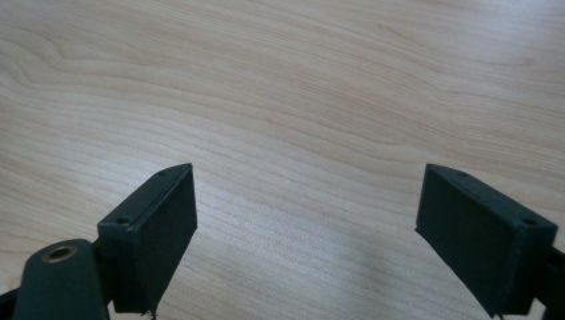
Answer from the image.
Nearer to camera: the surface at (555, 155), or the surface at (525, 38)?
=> The surface at (555, 155)
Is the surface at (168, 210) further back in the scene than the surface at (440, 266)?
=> No
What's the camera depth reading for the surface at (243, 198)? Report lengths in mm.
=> 141 mm
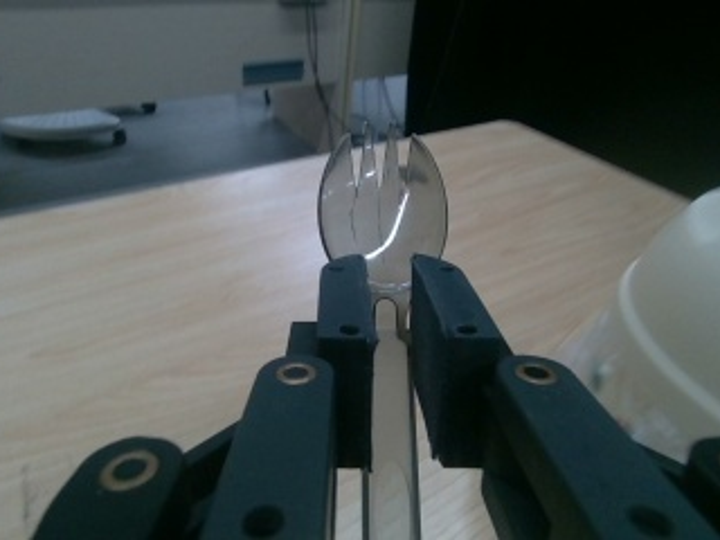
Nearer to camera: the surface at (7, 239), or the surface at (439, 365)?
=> The surface at (439, 365)
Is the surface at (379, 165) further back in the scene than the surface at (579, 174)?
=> No
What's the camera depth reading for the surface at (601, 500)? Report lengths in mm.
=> 49 mm
